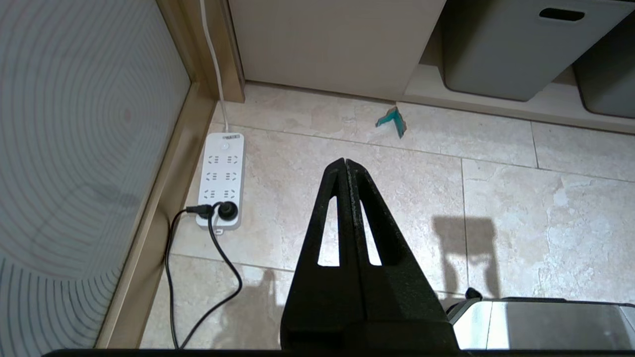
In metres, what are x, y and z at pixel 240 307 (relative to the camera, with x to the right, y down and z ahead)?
(-0.146, 0.244, 0.629)

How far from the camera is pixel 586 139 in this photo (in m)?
0.833

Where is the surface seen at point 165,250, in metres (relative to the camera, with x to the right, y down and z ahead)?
(-0.303, 0.139, 0.651)

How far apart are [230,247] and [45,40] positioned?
453 millimetres

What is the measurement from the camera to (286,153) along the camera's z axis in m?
0.768

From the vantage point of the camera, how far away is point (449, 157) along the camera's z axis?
79.0 cm

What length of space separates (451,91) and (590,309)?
22.23 inches

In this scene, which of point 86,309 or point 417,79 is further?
point 417,79

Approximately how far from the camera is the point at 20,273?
350 millimetres

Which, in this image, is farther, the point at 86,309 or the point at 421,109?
the point at 421,109

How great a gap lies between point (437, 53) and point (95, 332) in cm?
95.5

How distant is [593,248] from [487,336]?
0.513 metres

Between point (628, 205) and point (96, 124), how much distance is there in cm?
110.2

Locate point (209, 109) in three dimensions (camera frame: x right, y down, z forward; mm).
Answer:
(-255, -174, 776)

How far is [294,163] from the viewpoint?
760 mm

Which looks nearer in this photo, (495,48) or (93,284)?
(93,284)

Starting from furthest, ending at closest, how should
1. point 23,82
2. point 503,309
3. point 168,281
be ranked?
1. point 168,281
2. point 503,309
3. point 23,82

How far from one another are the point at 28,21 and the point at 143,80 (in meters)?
0.202

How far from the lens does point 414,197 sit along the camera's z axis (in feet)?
2.436

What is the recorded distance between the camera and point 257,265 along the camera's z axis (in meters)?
0.663

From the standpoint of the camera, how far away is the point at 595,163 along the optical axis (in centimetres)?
80.6

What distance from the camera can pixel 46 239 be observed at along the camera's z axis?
37.7cm

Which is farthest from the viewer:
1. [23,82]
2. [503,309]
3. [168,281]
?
[168,281]
